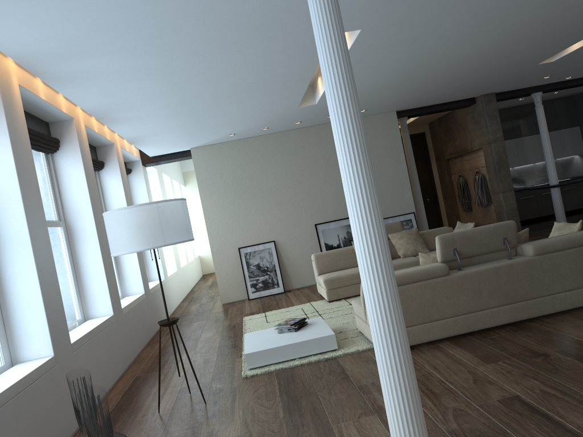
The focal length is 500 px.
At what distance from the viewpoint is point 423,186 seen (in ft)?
42.5

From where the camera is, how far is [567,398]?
120 inches

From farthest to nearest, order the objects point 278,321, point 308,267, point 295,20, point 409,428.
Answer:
1. point 308,267
2. point 278,321
3. point 295,20
4. point 409,428

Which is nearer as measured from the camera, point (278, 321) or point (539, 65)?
point (278, 321)

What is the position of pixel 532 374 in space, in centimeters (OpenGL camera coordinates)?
(167, -108, -349)

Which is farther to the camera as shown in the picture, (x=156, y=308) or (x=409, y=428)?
(x=156, y=308)

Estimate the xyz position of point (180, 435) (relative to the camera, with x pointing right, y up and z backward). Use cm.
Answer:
(-81, -157, -366)

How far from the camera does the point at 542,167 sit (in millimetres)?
13309

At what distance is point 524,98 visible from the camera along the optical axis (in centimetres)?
1181

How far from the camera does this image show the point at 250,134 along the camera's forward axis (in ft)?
30.4

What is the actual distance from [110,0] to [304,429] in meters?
3.07

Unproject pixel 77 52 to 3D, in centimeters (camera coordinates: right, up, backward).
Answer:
(-169, 131, -397)

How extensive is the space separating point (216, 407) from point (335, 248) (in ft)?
18.9

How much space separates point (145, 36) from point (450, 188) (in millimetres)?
9858

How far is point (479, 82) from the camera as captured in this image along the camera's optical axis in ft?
28.5

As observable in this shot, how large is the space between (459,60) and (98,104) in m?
4.61

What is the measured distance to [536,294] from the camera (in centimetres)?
463

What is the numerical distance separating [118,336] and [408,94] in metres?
5.88

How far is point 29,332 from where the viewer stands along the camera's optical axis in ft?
13.2

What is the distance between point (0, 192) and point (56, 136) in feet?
6.57

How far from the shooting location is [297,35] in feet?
15.1

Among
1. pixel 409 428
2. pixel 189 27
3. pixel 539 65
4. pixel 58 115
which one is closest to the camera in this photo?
pixel 409 428
